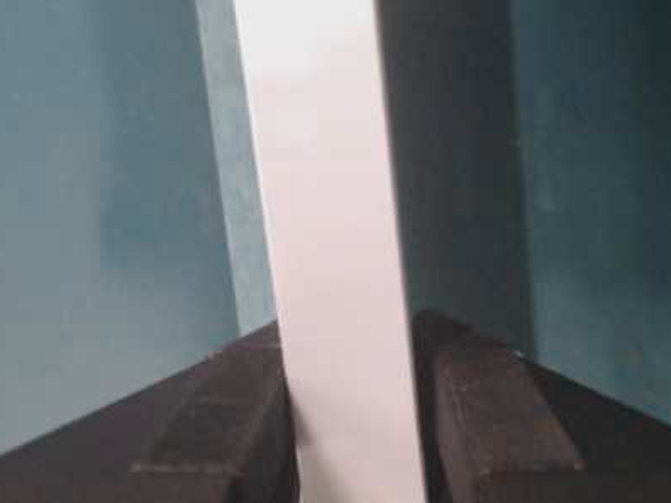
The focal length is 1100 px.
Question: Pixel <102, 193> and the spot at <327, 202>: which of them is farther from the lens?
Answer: pixel <102, 193>

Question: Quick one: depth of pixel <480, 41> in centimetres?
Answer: 16.7

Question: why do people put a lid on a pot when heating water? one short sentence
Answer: The lid traps heat so the water boils faster.

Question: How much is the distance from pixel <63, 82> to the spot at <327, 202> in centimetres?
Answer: 6.9

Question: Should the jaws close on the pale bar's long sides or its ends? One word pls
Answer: Sides

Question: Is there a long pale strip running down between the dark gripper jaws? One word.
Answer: Yes

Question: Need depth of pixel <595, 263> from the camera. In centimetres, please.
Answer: 17.8

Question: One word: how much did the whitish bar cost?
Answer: Unknown

